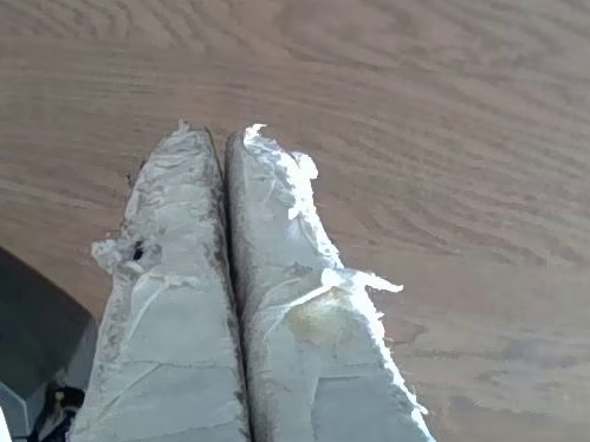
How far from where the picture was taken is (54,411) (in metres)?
0.380

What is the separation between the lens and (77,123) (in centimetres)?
52.5

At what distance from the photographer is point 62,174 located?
1.770ft

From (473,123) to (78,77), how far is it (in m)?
0.270

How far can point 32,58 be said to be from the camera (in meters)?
0.506

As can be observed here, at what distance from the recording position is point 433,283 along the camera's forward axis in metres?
0.587

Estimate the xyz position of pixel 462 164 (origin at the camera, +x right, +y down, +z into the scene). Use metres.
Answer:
(0.111, -0.039, 0.552)

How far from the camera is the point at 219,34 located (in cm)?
50.8

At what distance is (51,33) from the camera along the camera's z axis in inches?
19.69

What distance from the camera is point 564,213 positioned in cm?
56.9

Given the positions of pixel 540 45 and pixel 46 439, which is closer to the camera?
pixel 46 439

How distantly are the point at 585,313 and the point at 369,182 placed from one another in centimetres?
19.0

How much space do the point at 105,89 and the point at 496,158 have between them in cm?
27.1

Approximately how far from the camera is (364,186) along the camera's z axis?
0.555 metres

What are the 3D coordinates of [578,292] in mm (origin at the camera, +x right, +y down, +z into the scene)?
(199, 51, 595)

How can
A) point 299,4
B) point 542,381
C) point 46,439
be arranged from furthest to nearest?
point 542,381, point 299,4, point 46,439

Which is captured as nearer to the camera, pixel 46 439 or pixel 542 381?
pixel 46 439

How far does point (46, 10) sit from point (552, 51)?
1.090 feet

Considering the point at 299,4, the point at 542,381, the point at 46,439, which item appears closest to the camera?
the point at 46,439

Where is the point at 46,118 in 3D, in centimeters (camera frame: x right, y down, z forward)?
(-17.7, -7.3, 52.3)

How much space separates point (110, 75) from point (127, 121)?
0.035 metres

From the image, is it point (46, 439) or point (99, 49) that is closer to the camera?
point (46, 439)

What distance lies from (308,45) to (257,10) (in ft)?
0.135
